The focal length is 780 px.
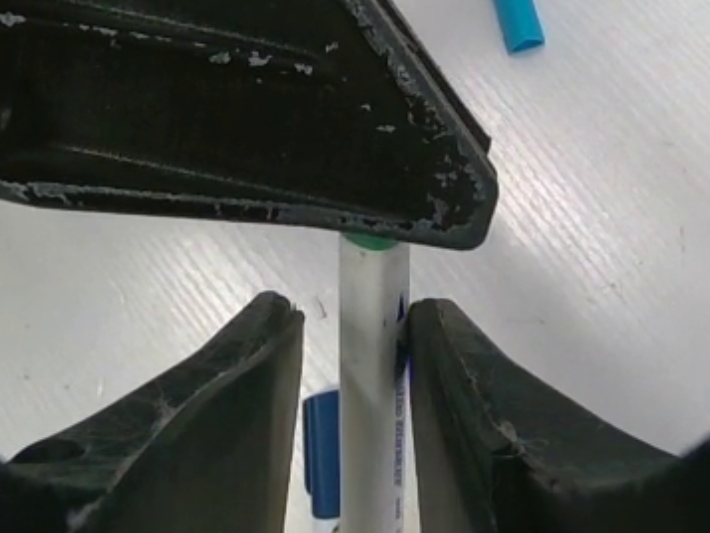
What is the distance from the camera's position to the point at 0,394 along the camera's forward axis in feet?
0.98

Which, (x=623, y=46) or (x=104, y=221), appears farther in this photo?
(x=104, y=221)

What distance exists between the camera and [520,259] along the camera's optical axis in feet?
0.85

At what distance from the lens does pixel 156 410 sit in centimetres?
8.8

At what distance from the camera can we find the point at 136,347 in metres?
0.29

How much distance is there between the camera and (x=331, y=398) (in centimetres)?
26.4

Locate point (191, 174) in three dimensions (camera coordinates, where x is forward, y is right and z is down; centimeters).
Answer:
(11.5, -2.4, -1.4)

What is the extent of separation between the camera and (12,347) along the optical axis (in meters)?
0.30

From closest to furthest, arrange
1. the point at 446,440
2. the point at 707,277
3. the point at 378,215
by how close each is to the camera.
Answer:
the point at 446,440 < the point at 378,215 < the point at 707,277

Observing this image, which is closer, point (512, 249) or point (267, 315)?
point (267, 315)

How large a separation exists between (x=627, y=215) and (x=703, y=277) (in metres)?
0.03

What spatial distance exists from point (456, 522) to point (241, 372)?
0.03 meters

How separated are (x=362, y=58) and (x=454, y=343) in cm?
4.3

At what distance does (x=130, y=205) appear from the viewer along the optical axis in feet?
0.37

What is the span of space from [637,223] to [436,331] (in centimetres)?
15.4

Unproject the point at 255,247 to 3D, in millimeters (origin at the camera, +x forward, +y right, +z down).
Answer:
(278, -35, -7)

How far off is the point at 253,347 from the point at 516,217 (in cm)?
16.5

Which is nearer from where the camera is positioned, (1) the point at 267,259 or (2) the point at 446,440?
(2) the point at 446,440

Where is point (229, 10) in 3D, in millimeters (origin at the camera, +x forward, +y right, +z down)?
(106, -17, -35)

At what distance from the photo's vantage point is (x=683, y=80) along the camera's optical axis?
24.8 cm

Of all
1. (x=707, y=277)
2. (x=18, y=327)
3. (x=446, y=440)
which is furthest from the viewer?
(x=18, y=327)

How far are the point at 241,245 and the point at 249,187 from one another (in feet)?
0.54

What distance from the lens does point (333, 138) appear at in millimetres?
115
